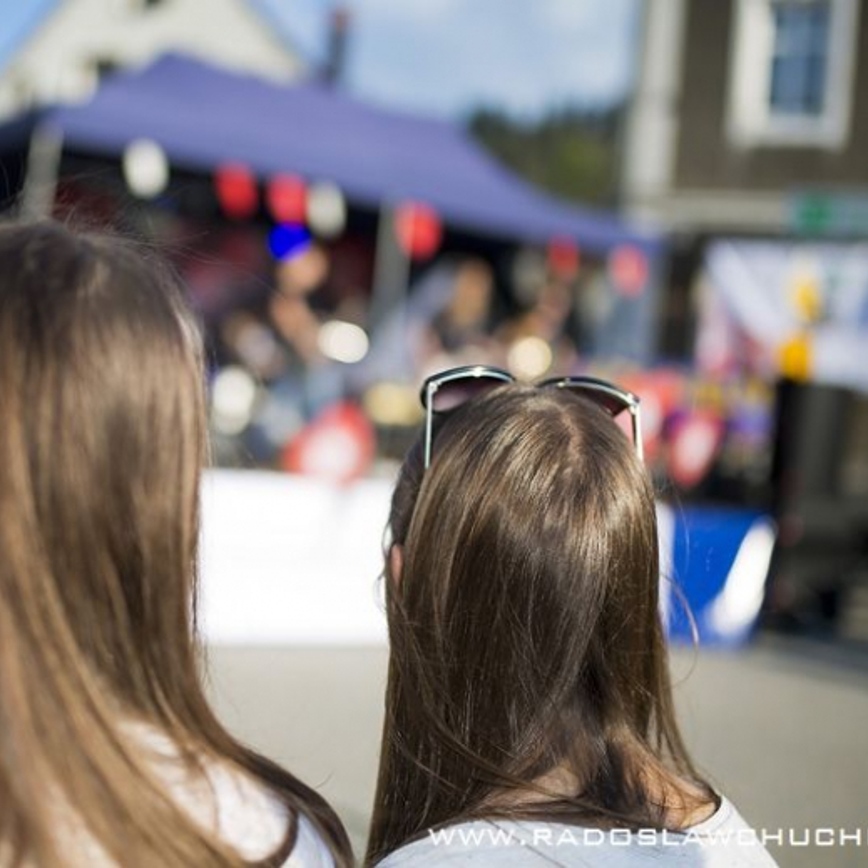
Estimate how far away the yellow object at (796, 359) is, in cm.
870.3
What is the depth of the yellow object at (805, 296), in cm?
866.4
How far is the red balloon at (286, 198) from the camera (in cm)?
919.5
